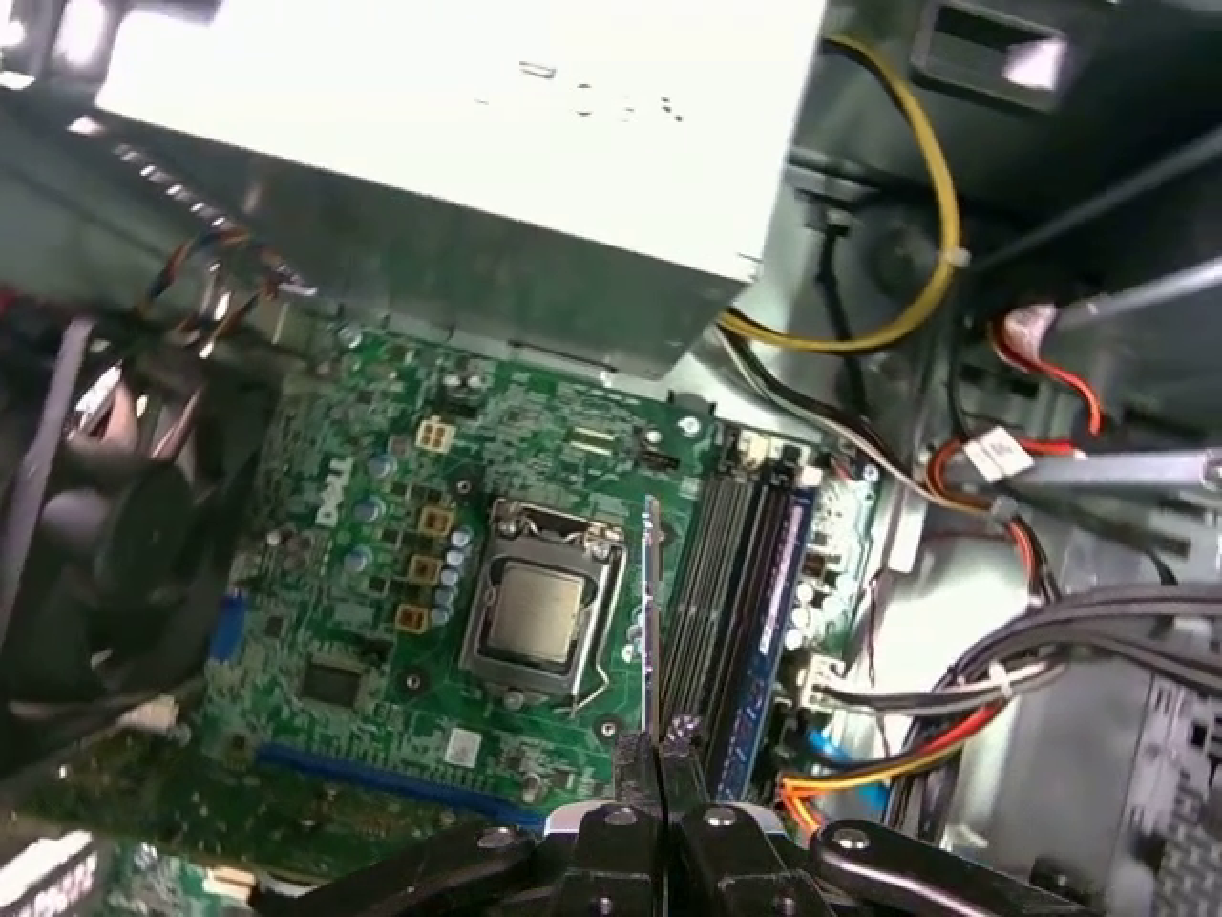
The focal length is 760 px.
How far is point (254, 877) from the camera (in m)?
0.212
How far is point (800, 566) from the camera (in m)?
0.270
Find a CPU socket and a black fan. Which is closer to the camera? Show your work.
CPU socket: at (554, 564), depth ≈ 28.0 cm
Black fan: at (134, 472), depth ≈ 17.5 cm
Comparison: 17.5 < 28.0
Closer: black fan
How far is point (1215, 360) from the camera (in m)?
0.227
